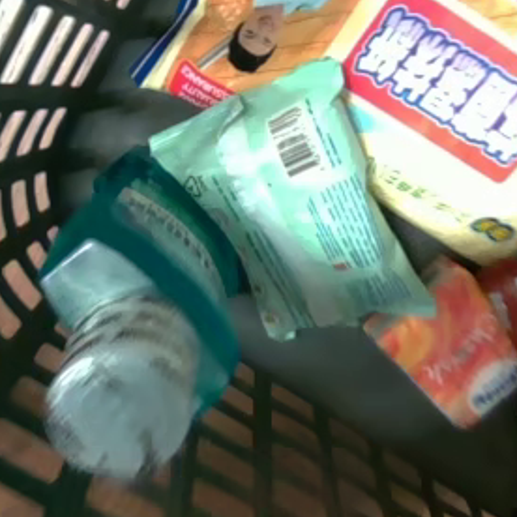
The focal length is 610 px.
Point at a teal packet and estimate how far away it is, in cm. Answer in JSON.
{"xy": [263, 156], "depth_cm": 23.2}
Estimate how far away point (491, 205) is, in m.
0.246
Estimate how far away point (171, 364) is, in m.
0.136
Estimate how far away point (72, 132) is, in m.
0.265
